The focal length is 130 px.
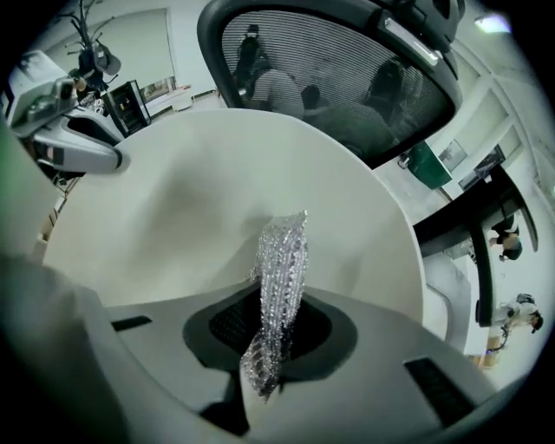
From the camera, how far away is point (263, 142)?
12.2 cm

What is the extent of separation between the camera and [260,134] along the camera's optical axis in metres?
0.12

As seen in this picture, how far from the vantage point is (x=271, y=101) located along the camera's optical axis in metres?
0.20

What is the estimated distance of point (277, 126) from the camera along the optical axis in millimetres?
111

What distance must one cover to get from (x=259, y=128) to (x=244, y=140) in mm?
20

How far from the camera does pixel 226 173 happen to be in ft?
0.46

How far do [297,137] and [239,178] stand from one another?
7.5 centimetres

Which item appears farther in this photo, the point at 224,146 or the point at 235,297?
the point at 224,146

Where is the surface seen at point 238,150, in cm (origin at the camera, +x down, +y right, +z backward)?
(-7.4, -4.0, -12.9)

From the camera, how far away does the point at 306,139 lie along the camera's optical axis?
0.11 metres

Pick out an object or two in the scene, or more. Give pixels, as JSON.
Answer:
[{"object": "silvery mesh scrubber", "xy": [283, 270]}]

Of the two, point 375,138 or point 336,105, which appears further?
point 375,138

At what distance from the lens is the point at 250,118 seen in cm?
11.0

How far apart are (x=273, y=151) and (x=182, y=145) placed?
0.348 ft

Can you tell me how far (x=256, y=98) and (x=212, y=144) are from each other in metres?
0.16

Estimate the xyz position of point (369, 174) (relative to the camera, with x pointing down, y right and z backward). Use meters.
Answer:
(-0.032, 0.068, -0.081)

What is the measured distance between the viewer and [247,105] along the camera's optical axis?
19.9 centimetres
